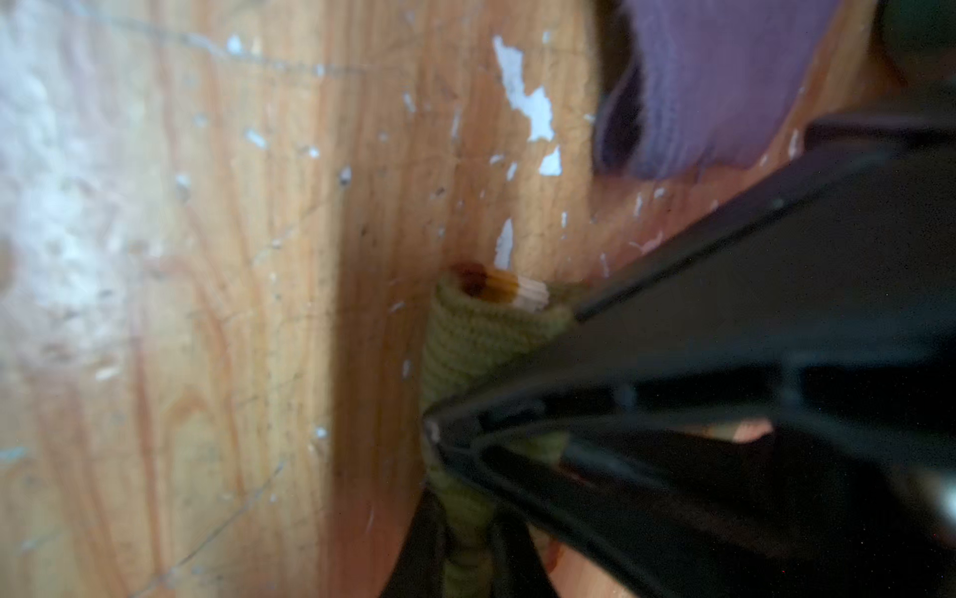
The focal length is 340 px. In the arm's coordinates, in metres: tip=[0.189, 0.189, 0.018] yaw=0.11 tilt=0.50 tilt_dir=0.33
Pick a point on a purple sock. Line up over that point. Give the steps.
Purple sock: pixel (724, 78)
Spot straight below the gripper: (455, 468)
Error right in the image ≈ 0.060 m
Error up in the image ≈ 0.096 m
Image right, in the arm's axes = (cos(yaw), sin(yaw)) = (cos(0.11), sin(0.11)) = (0.994, 0.110)
Image up, in the arm's axes = (-sin(yaw), cos(yaw)) = (-0.110, 0.994)
Move = error right * image right + error up * image up = 0.060 * (0.994, 0.110) + 0.096 * (-0.110, 0.994) = (0.049, 0.102) m
Target = tip + move = (0.189, 0.189) + (0.049, 0.102) = (0.238, 0.291) m
Length of the move = sqrt(0.049^2 + 0.102^2) = 0.113 m
Already lined up (within 0.02 m)? 0.113 >= 0.02, so no
